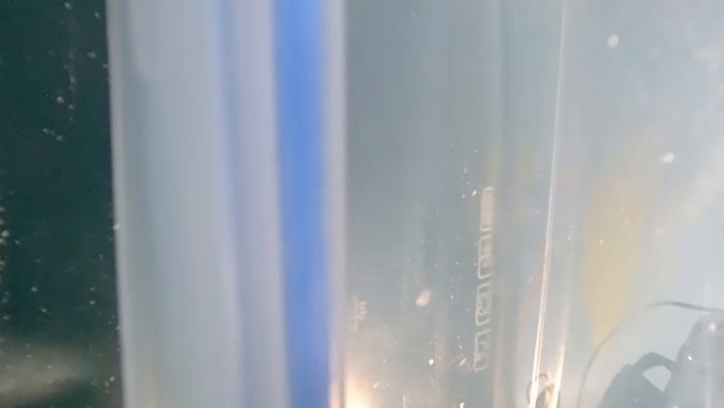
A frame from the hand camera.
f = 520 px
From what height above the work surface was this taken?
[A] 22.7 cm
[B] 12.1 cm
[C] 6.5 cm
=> B
